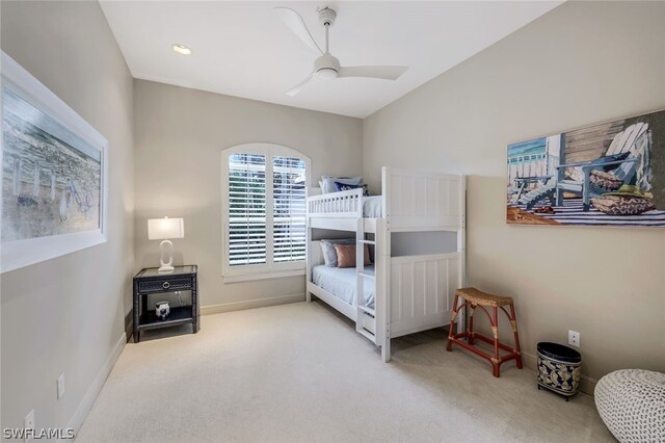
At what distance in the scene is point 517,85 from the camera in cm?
247

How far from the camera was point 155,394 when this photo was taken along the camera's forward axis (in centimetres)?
206

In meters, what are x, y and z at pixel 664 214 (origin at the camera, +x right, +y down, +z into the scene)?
(2.00, -0.04, 1.70)

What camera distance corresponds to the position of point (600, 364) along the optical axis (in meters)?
2.00

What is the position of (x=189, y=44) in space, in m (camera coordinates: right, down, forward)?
(-1.34, -1.66, 2.64)

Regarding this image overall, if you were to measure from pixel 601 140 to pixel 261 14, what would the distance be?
2.67 m

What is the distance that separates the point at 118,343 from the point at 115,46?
9.02ft

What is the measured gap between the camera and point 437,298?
2803mm

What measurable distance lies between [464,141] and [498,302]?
163 cm

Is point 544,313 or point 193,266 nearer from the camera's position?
point 544,313

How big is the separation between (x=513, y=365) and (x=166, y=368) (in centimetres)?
298

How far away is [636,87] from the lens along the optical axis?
183cm

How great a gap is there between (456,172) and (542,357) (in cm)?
184

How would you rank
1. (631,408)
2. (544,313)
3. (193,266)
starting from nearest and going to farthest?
(631,408), (544,313), (193,266)

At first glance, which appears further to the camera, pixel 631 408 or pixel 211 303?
pixel 211 303

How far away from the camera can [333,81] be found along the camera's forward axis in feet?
11.1

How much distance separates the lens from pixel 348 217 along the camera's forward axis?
3.02m

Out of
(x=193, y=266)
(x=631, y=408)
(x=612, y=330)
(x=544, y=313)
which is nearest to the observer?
(x=631, y=408)

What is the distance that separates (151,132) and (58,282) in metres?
2.46

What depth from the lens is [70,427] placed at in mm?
1613

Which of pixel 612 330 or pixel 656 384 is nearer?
pixel 656 384

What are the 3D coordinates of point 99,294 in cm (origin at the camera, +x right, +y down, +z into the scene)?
(-175, 55, 212)

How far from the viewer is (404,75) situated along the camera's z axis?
320 cm
